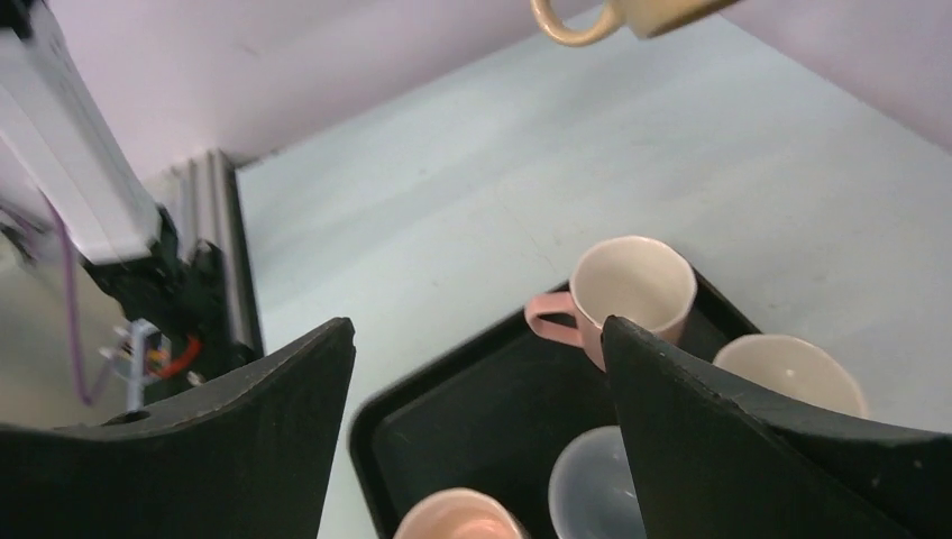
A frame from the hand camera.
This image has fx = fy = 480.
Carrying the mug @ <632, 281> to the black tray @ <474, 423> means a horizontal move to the left in the frame.
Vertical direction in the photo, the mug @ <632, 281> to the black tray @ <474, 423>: down.
